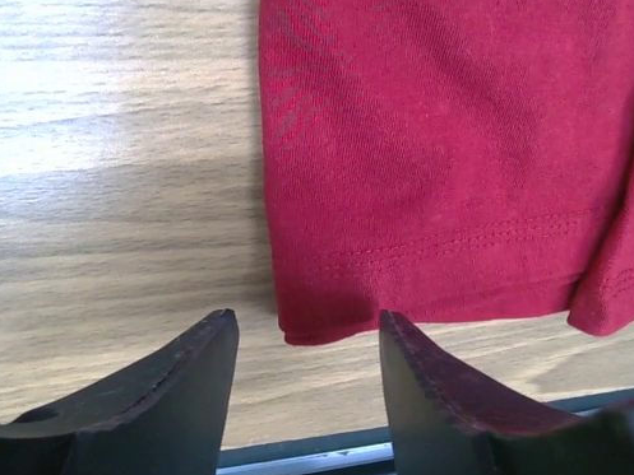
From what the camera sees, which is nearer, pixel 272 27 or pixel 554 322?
pixel 272 27

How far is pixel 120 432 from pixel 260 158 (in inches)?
3.65

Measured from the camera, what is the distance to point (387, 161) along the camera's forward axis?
14.7 cm

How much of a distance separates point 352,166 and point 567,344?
13.2 centimetres

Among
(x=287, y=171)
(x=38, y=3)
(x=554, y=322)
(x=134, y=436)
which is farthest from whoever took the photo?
(x=554, y=322)

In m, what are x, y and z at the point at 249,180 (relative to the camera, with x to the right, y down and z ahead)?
(-0.020, -0.016, 0.147)

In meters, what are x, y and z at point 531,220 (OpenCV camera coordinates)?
(0.073, -0.006, 0.168)

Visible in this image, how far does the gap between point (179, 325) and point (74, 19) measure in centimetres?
9.2

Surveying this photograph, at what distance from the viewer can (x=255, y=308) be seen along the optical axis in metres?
0.167

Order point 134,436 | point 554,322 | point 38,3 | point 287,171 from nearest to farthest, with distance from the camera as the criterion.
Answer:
point 134,436 → point 38,3 → point 287,171 → point 554,322

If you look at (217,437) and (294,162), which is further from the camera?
(294,162)

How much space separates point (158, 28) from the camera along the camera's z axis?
0.409ft

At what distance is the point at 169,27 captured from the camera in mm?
125

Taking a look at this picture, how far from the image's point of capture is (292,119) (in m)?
0.137

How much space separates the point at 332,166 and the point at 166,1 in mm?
58

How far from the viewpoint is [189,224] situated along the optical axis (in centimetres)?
14.9

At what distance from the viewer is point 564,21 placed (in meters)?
0.140

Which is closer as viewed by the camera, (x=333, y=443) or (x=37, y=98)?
(x=37, y=98)

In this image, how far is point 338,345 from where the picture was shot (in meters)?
0.182

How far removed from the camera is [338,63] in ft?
0.434

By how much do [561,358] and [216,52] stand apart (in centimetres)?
18.4

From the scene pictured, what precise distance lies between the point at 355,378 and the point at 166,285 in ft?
0.267

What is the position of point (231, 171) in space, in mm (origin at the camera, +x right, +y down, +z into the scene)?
(-24, -19, 144)
